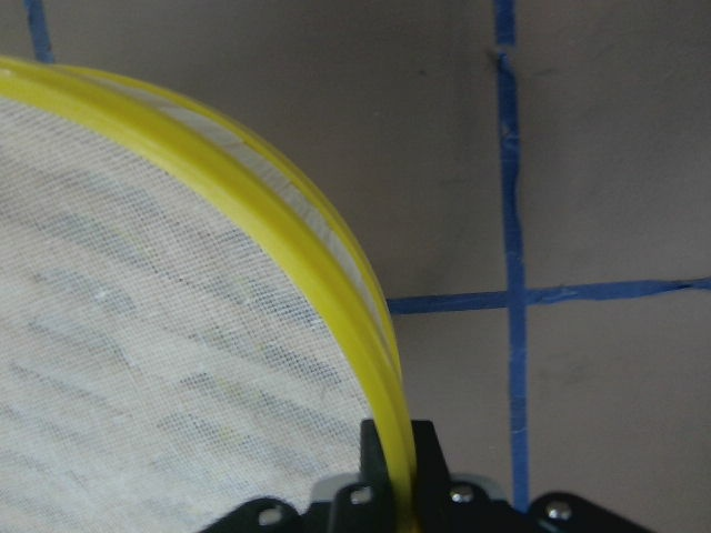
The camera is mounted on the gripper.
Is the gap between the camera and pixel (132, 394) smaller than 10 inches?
yes
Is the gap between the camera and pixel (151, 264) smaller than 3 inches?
no
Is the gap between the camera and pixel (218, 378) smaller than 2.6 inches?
no
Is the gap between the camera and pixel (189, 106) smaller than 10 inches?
yes
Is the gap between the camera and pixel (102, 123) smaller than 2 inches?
no
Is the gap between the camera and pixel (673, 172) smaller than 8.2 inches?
no
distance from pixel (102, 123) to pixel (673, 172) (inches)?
approx. 10.7 inches
